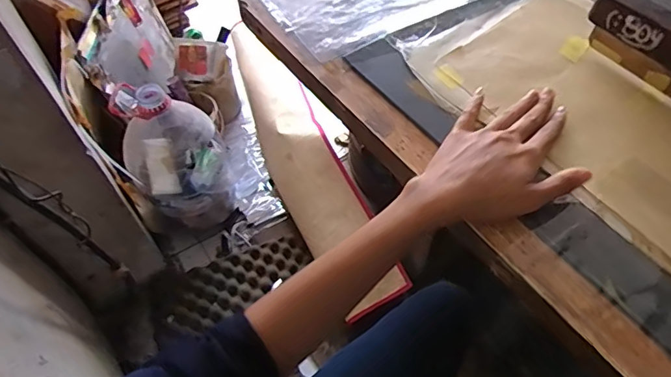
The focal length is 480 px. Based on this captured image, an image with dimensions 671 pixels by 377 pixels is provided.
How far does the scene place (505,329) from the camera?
1116 millimetres

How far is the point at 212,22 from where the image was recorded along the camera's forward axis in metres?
1.906

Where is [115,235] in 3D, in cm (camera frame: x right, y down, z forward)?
(-48.8, 10.5, 107.6)

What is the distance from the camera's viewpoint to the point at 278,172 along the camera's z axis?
4.533ft

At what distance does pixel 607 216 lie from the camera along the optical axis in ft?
1.218

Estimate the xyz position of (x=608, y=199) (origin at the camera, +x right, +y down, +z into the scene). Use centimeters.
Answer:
(21.3, 0.8, 37.8)

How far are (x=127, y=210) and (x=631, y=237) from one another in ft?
3.151

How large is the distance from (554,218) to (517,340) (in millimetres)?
820

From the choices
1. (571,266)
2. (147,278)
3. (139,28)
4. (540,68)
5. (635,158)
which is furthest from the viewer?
(139,28)

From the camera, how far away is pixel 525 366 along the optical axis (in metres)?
1.069

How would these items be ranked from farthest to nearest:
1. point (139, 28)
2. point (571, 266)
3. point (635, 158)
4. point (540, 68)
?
point (139, 28) → point (540, 68) → point (635, 158) → point (571, 266)

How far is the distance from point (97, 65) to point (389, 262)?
1057mm

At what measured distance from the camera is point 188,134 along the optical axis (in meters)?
1.154

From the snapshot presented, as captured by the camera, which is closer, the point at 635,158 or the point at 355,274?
the point at 355,274

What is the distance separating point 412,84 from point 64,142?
0.662 metres

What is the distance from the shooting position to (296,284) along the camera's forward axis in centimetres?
37.1

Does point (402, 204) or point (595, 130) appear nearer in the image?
point (402, 204)

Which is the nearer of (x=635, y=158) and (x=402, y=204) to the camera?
(x=402, y=204)

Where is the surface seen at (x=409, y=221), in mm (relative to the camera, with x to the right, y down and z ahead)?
(54, 24, 353)

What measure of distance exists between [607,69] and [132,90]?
972mm

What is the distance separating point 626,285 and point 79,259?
42.09 inches

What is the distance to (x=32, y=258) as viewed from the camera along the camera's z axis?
933 millimetres

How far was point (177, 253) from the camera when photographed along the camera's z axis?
1.337 m
